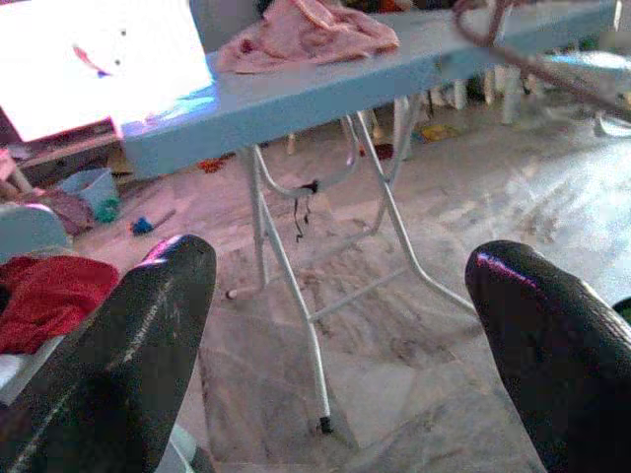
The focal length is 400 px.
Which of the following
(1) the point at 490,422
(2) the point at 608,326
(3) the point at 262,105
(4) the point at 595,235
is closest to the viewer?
(2) the point at 608,326

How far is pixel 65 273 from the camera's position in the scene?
42.2 centimetres

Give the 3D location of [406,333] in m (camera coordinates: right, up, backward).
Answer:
(0.226, -0.256, -1.040)

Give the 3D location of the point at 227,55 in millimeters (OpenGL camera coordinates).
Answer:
(-142, 275, -609)

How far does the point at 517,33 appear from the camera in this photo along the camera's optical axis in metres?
0.52

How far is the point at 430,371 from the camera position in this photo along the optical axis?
37.00 inches

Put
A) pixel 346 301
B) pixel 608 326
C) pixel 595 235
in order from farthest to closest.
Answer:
1. pixel 595 235
2. pixel 346 301
3. pixel 608 326

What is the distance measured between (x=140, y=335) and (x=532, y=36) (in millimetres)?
630

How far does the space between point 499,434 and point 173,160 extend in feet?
2.68

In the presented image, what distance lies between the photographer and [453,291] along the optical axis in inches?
44.77

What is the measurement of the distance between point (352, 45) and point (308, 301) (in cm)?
82.3

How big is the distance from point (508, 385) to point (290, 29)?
572 millimetres

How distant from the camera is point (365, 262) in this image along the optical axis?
1313mm

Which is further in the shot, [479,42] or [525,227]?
[525,227]

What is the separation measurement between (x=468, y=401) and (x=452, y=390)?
0.04 m

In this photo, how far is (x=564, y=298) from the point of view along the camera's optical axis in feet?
0.23

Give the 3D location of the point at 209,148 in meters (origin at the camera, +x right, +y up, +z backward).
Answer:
(-0.107, 0.085, -0.388)

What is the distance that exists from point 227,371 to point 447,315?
598mm

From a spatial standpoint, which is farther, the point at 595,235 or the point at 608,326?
the point at 595,235

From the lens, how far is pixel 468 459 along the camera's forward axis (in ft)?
2.57

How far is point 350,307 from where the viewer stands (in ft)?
3.79

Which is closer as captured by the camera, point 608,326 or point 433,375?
point 608,326

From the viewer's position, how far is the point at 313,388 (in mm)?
952
